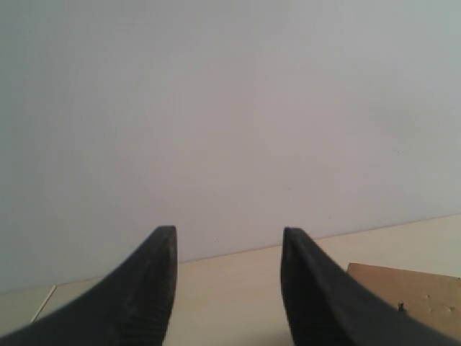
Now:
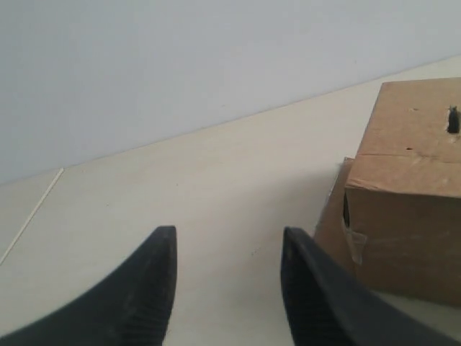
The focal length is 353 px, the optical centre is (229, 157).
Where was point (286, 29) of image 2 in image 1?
[272, 188]
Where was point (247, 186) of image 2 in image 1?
[230, 336]
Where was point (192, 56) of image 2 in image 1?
[192, 201]
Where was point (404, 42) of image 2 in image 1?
[367, 207]
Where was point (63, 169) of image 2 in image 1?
[53, 288]
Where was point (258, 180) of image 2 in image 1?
[240, 330]
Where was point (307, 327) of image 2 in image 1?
on the gripper
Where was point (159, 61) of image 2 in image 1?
[163, 202]
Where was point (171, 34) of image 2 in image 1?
[177, 183]
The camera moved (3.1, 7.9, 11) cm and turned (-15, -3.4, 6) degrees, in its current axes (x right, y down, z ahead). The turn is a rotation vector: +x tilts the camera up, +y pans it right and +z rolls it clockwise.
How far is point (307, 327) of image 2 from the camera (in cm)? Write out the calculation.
Match in image 1: it moves with the camera, so can't triangulate
Depth by eye ≈ 8.8 cm
